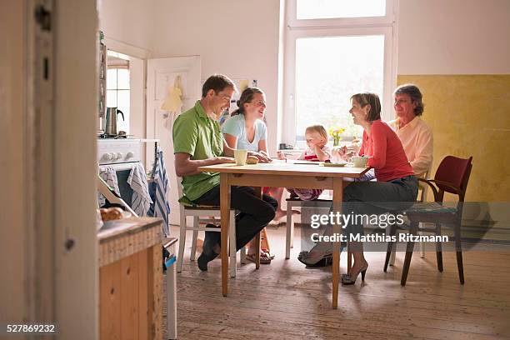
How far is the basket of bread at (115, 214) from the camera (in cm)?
155.1
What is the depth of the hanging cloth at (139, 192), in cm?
380.5
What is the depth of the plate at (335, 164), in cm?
309.4
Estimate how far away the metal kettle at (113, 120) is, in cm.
385.4
